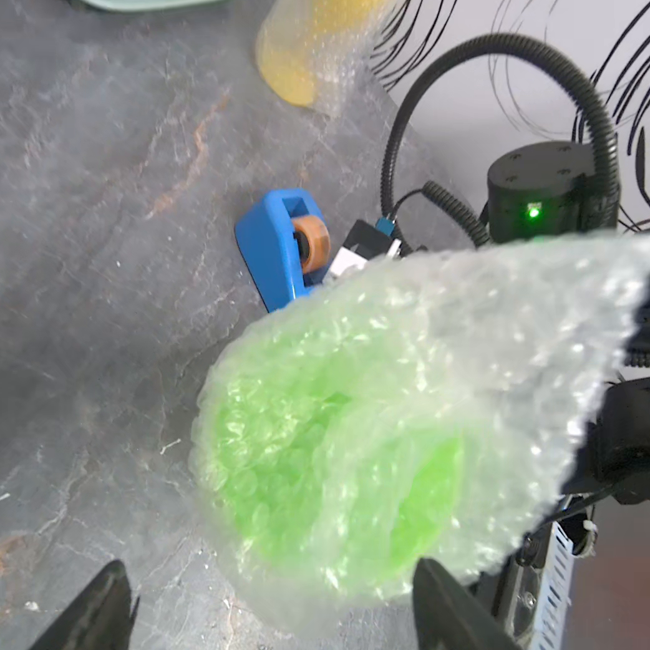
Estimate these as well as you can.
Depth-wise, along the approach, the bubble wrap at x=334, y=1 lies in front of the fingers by 39.5 centimeters.
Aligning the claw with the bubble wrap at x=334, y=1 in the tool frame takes 5.7 centimeters right and 16.9 centimeters up.
